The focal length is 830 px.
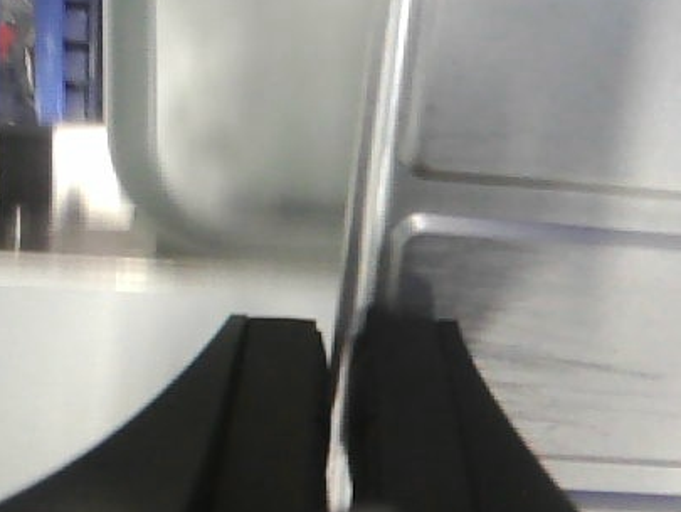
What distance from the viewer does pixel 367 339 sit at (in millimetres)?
113

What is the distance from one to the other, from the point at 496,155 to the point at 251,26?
0.118 m

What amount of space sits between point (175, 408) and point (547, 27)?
0.076m

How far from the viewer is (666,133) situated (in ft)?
0.421

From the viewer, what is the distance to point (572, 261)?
13.3 centimetres

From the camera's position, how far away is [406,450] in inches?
3.38

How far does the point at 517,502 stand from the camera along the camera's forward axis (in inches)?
3.08

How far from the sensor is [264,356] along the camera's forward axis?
105 mm

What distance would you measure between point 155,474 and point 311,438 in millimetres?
19

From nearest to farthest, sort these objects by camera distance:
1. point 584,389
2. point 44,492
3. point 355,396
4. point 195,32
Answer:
point 44,492, point 355,396, point 584,389, point 195,32

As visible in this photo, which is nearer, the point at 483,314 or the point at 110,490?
the point at 110,490

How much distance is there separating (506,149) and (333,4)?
11.4 centimetres

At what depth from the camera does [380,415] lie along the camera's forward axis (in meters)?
0.092

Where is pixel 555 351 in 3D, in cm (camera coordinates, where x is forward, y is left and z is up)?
(13.7, -3.5, -1.5)

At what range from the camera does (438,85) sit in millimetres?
124

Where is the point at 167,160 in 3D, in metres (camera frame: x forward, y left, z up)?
(0.230, 0.048, 0.026)

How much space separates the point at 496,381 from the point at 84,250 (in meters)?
0.120

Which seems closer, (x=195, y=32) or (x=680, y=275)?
(x=680, y=275)

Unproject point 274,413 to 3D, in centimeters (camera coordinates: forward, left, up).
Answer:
(9.3, 0.7, -1.7)

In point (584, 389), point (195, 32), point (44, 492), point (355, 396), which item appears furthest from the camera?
point (195, 32)

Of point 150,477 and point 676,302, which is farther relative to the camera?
point 676,302

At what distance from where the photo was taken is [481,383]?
0.102 metres
